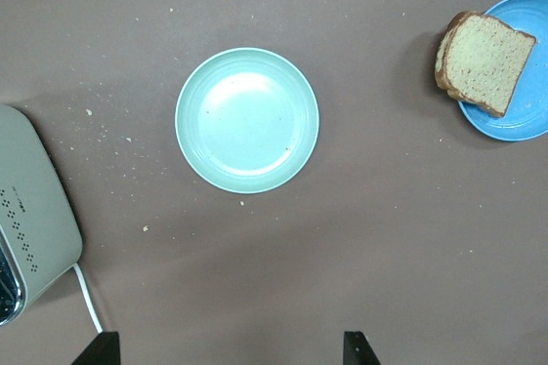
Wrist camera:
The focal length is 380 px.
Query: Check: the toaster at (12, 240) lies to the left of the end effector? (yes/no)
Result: Yes.
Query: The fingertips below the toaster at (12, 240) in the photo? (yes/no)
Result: Yes.
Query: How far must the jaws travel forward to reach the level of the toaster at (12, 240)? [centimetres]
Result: 23.6 cm.
